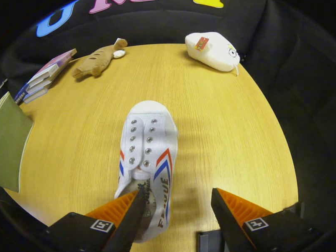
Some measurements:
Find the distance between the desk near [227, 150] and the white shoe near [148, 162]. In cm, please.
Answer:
14.0 cm
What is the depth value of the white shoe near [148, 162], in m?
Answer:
0.168 m
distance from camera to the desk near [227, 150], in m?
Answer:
0.222 m
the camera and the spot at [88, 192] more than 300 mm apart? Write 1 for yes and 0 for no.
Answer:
0
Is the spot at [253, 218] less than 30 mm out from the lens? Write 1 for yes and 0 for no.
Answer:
0
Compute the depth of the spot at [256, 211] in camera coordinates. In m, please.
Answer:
0.072 m
